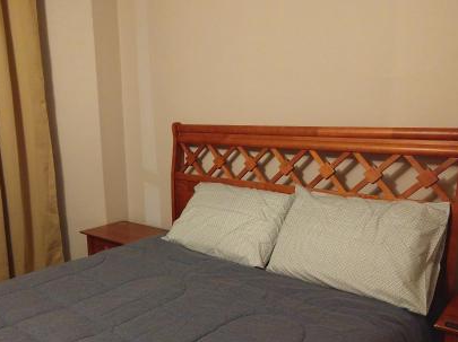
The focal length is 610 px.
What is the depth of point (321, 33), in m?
2.853
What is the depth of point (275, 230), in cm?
281.1
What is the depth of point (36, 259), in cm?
386.1
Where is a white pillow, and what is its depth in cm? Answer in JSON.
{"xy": [363, 247], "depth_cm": 247.5}
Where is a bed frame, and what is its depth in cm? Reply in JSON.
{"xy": [331, 166], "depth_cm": 282.2}
